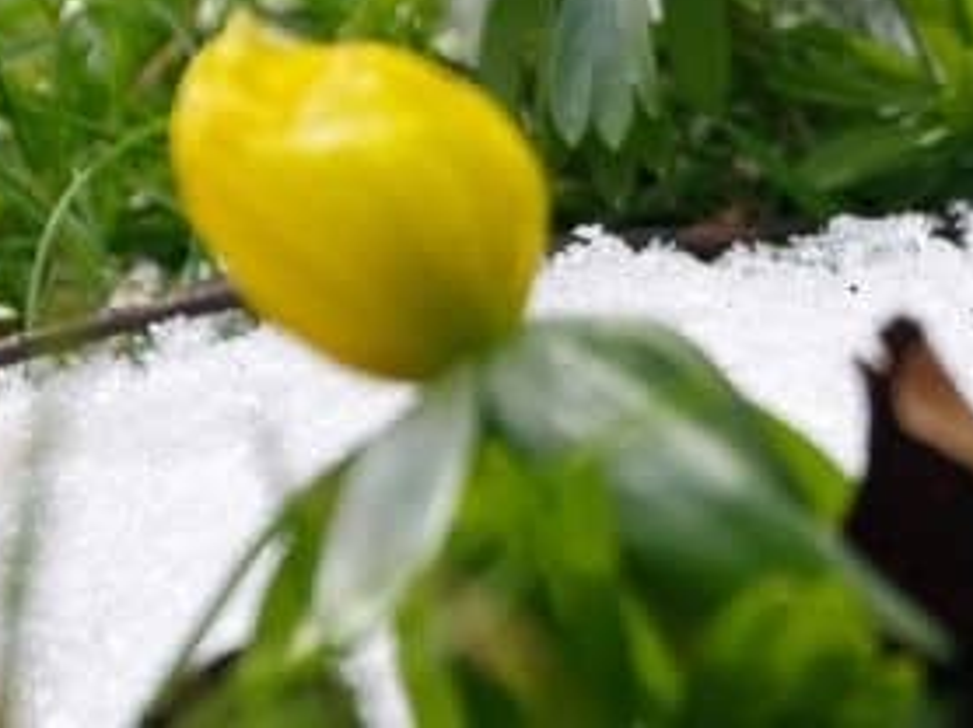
> I'm curious how wide the closed flower bud at (358, 197) is. (in centimeters)
About 1.7 centimetres.
